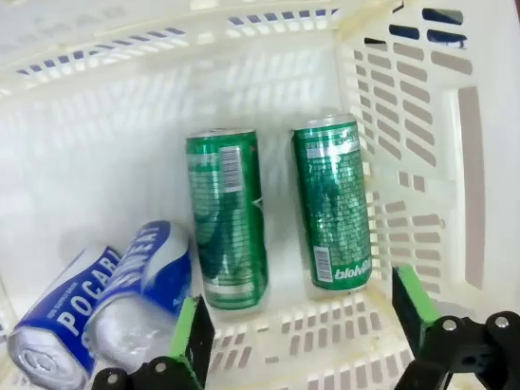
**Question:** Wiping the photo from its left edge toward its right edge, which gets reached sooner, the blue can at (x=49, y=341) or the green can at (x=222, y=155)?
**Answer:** The blue can.

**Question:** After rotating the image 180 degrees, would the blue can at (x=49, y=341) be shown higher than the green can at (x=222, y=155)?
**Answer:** Yes.

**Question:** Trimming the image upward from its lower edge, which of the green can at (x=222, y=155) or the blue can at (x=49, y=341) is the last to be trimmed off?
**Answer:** The green can.

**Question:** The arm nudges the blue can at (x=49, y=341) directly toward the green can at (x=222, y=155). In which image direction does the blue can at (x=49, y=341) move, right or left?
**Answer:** Right.

